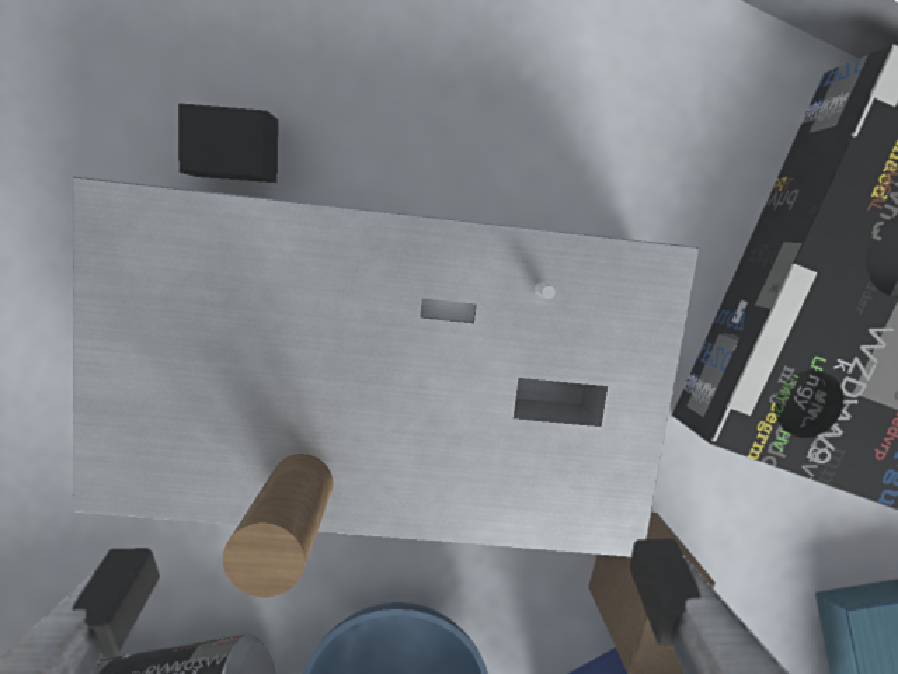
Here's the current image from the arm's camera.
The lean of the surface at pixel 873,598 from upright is 13 degrees.
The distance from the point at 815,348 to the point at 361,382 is 7.0 inches.
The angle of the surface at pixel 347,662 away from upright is 61 degrees.
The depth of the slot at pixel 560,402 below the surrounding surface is 1.1 inches.
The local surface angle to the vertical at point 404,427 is 90 degrees.
